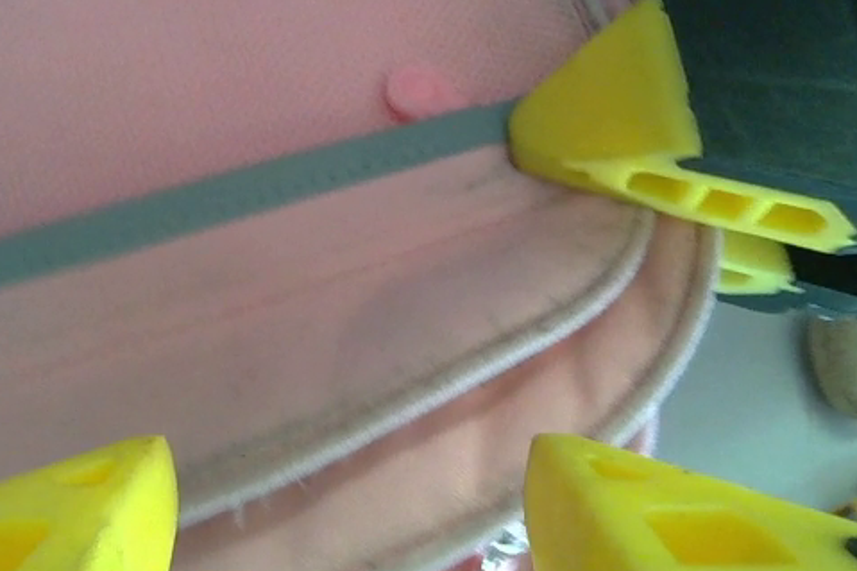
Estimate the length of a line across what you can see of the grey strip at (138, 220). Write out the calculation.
Physical span ~ 1.0 cm
Opposite edges: (132, 198), (146, 246)
Span in pixels = sqrt((146 - 132)**2 + (246 - 198)**2) = 50 px
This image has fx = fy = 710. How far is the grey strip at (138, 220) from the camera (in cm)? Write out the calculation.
Depth = focal length * physical span / span in pixels = 710 * 1.0 / 50 = 14.2 cm
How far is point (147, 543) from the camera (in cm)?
8.3
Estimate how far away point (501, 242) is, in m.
0.140
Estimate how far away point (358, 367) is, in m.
0.126
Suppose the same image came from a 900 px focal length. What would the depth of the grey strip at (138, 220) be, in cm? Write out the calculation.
Depth = focal length * physical span / span in pixels = 900 * 1.0 / 50 = 18.0 cm
